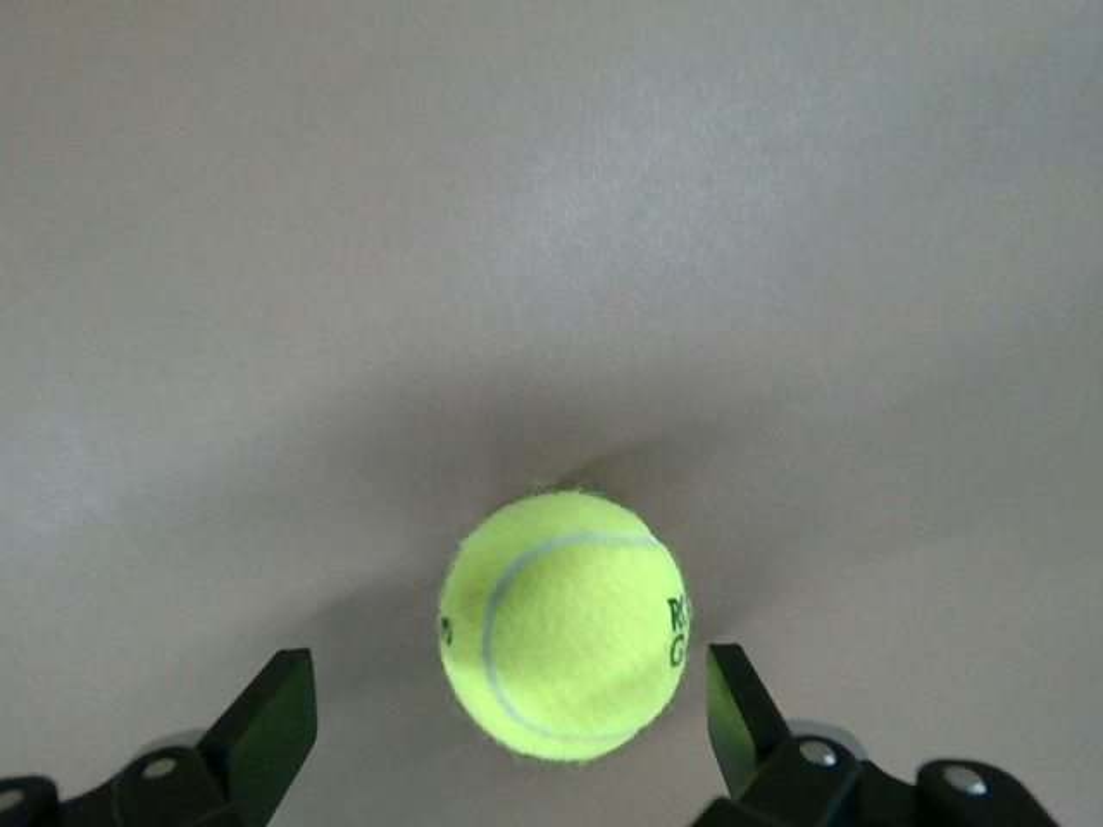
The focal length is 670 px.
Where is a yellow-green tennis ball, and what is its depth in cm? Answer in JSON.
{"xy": [564, 603], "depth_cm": 15.7}
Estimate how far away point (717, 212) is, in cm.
19.4
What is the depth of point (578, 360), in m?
0.202
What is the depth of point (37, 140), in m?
0.199
